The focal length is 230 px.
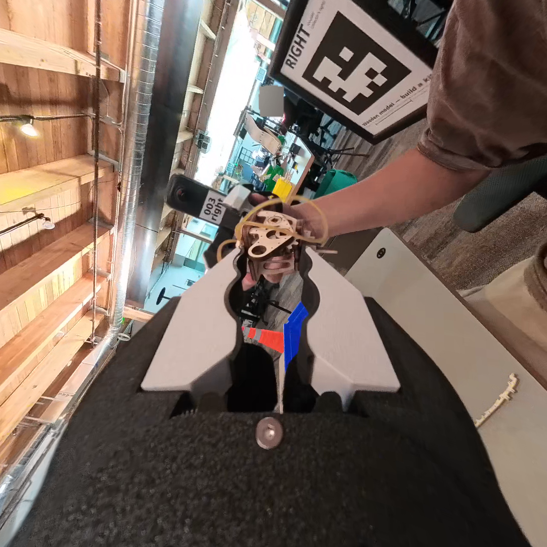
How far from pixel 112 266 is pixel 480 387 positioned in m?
5.848

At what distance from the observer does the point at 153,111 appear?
3546mm

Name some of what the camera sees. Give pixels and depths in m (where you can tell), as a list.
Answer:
- loose rubber band (310, 207)
- wooden model (271, 236): 0.138 m
- bench (414, 310): 0.509 m

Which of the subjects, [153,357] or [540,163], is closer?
[153,357]

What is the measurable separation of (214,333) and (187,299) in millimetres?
23

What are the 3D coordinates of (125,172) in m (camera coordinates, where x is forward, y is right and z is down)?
(3.520, -2.275, -1.545)

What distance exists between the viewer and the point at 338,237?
171.8 cm

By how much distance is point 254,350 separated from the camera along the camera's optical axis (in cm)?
10.0

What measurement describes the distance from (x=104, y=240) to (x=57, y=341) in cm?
232.0

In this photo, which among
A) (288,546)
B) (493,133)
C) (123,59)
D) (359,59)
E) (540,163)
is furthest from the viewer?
(123,59)

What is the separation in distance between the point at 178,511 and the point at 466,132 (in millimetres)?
366

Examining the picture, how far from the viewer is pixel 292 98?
327.9 cm

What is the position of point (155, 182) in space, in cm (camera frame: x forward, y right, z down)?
(414.8, -212.9, -164.5)

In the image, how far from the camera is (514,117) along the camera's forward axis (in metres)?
0.208

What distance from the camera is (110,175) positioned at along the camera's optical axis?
369.6 centimetres

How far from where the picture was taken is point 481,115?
0.728 ft

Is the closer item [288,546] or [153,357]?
[288,546]

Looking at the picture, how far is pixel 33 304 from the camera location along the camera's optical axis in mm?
3638
